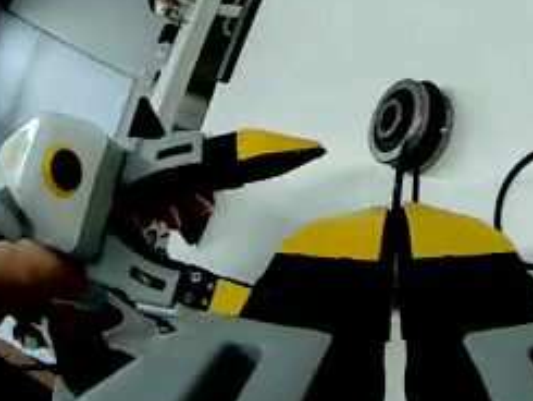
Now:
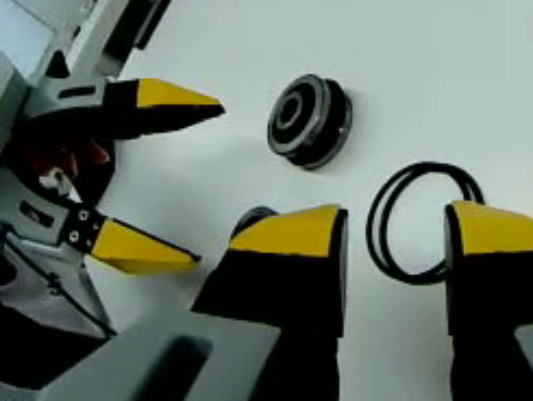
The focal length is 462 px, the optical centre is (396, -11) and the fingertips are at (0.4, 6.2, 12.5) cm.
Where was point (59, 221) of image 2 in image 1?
[172, 284]
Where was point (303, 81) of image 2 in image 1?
[399, 87]
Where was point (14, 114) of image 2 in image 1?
[113, 181]
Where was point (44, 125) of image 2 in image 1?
[144, 186]
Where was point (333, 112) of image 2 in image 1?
[433, 114]
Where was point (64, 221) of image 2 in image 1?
[176, 283]
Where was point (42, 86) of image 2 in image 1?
[138, 149]
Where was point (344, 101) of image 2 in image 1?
[443, 101]
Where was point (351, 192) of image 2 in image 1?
[464, 190]
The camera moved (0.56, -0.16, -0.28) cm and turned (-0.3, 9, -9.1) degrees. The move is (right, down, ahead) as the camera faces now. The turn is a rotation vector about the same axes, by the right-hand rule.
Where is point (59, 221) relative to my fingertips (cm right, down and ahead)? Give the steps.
Same point in image 1: (172, 284)
Lens distortion: too large to triangulate
Depth by eye ≈ 15.6 cm
Right of the camera ≈ -16.1 cm
Down from the camera ≈ 11.0 cm
Offset = (right, down, depth) - fingertips = (-16.1, 11.0, 15.6) - (0.4, 6.2, 12.5) = (-16.5, 4.8, 3.1) cm
Between the fingers? no
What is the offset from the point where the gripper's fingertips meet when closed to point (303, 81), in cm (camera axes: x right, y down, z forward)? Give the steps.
Same point in image 1: (399, 87)
Lens distortion: small
Without the rotation = (399, 87) rotated by (0.3, -9, 9.1) degrees = (311, 79)
Disparity in x = 311 - 303 = 8 px, too small to triangulate
Depth by eye ≈ 21.2 cm
Right of the camera ≈ -4.4 cm
Down from the camera ≈ 4.3 cm
Offset = (right, down, depth) - fingertips = (-4.4, 4.3, 21.2) - (0.4, 6.2, 12.5) = (-4.8, -1.9, 8.7) cm
Between the fingers? no
